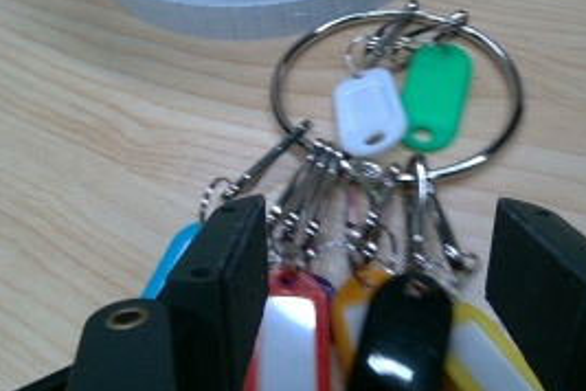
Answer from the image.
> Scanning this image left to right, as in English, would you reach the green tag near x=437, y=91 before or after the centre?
After.
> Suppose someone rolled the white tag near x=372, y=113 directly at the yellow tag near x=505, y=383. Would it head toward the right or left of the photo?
Right.
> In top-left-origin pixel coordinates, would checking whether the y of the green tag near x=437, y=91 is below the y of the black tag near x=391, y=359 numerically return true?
Yes.
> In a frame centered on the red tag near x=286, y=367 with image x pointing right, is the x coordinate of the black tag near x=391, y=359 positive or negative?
Positive.
